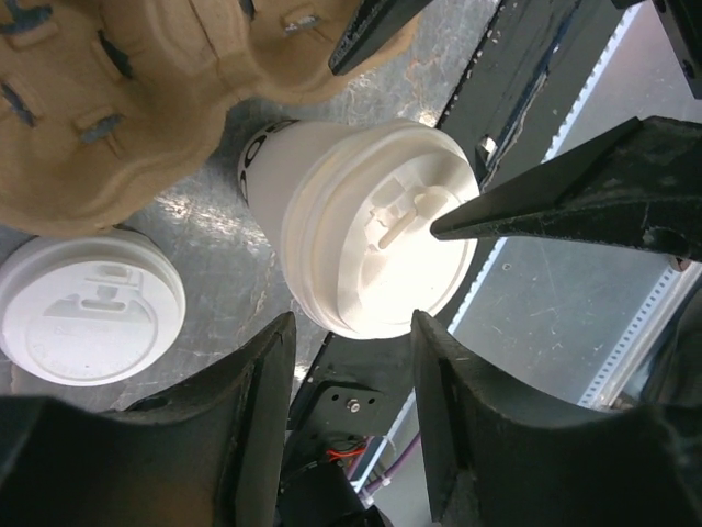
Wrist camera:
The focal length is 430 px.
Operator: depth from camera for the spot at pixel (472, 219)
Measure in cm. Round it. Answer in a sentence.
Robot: The z-distance from the camera to the spot at pixel (472, 219) is 14 centimeters.
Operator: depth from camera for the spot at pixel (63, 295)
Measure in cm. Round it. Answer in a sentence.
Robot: The z-distance from the camera to the spot at pixel (63, 295) is 20 centimeters.
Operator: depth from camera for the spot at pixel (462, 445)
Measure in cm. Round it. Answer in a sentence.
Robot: The z-distance from the camera to the spot at pixel (462, 445) is 8 centimeters.
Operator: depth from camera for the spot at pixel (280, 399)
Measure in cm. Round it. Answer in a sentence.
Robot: The z-distance from the camera to the spot at pixel (280, 399) is 12 centimeters.
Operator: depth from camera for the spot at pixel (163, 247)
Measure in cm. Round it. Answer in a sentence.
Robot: The z-distance from the camera to the spot at pixel (163, 247) is 24 centimeters.
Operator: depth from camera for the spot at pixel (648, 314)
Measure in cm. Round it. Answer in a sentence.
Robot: The z-distance from the camera to the spot at pixel (648, 314) is 62 centimeters.
